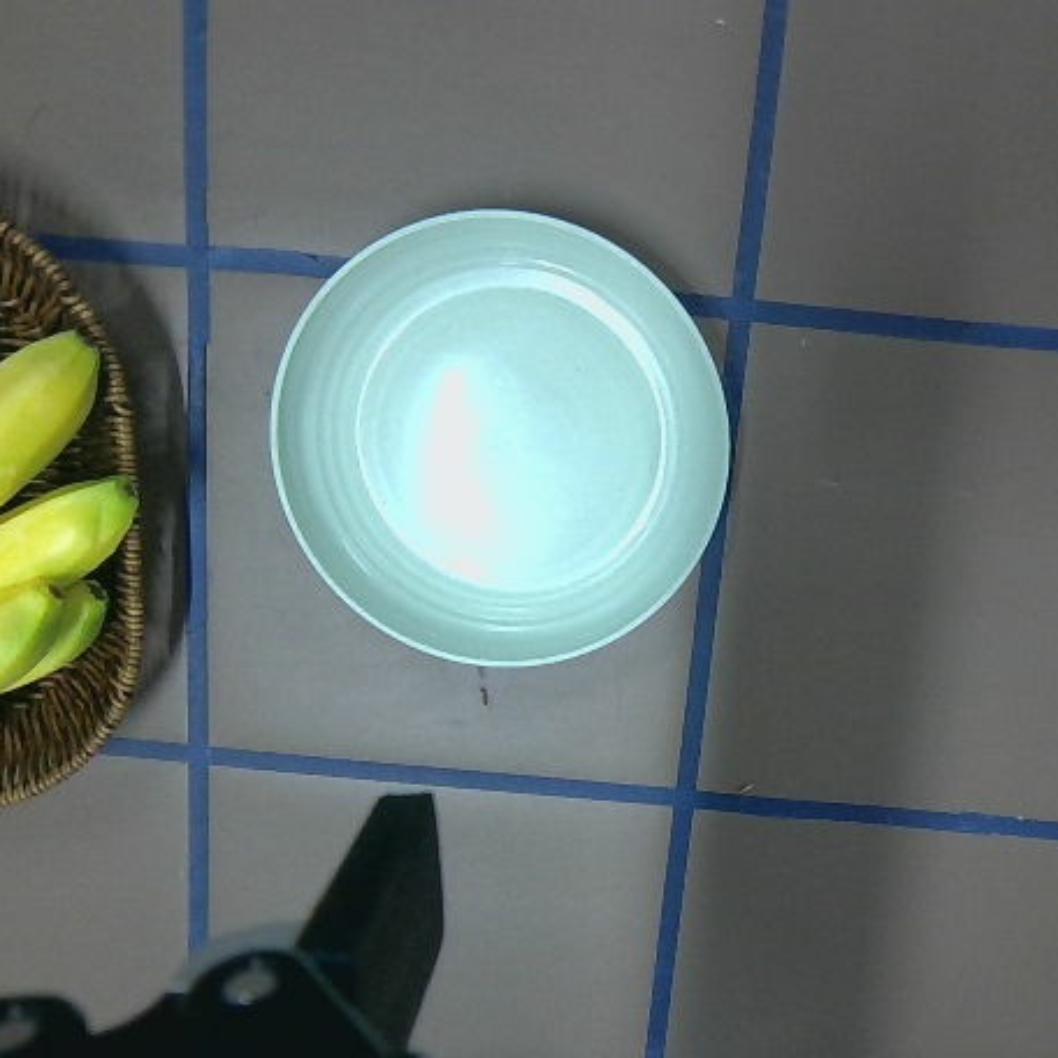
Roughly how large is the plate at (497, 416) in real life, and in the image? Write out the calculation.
Physical span ≈ 19.4 cm
Edge pixels: (272, 437), (727, 437)
Span in the image = 727 − 272 = 455 px
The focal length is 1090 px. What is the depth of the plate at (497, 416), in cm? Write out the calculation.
Depth = focal length × physical span / span in the image = 1090 × 19.4 / 455 = 46.5 cm
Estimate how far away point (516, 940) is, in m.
0.547
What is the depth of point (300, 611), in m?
0.504
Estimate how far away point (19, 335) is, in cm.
45.8
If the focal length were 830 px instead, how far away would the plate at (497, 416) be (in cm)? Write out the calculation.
Depth = focal length × physical span / span in the image = 830 × 19.4 / 455 = 35.4 cm
